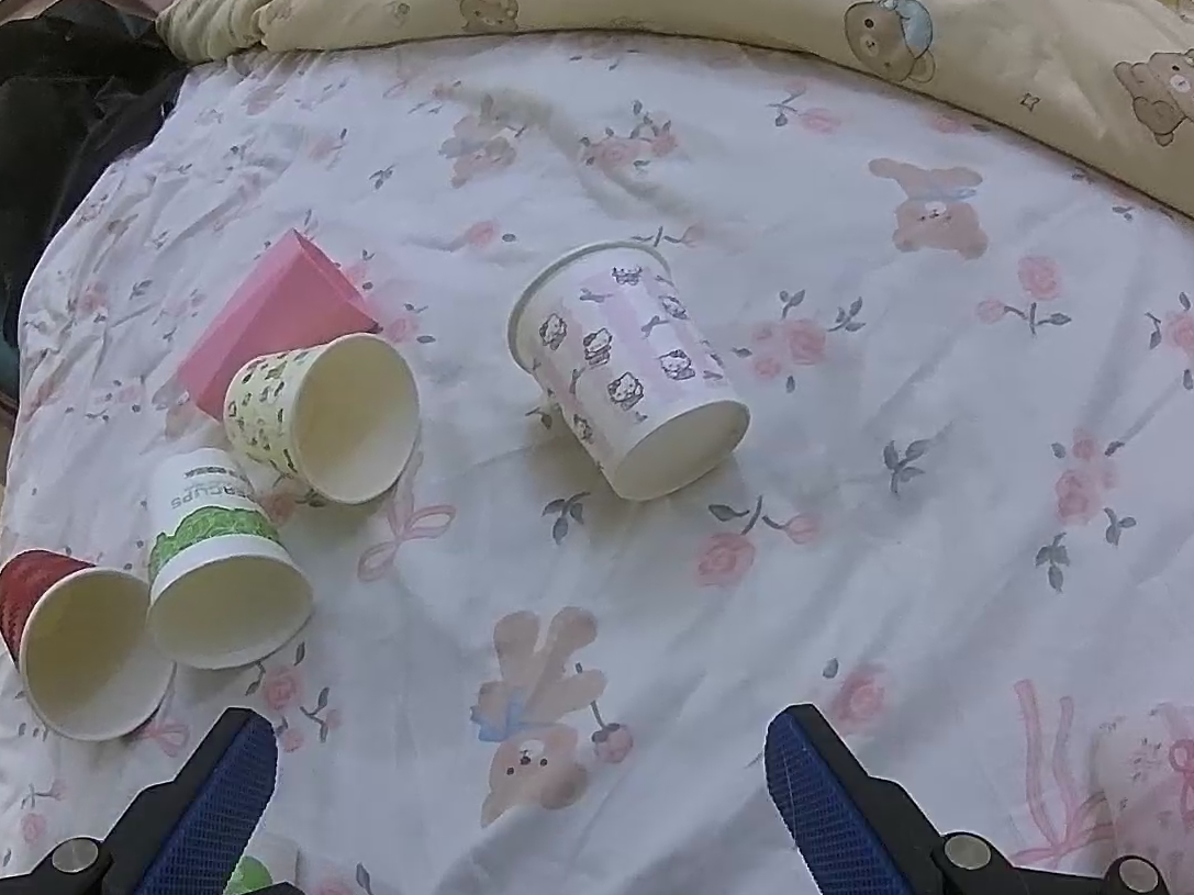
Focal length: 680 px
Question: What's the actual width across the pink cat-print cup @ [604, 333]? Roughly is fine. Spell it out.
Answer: Five centimetres

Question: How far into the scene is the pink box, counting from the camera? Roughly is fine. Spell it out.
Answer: Thirty centimetres

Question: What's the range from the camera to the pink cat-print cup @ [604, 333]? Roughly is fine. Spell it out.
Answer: Twenty-one centimetres

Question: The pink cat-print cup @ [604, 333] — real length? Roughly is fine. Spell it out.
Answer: Nine centimetres

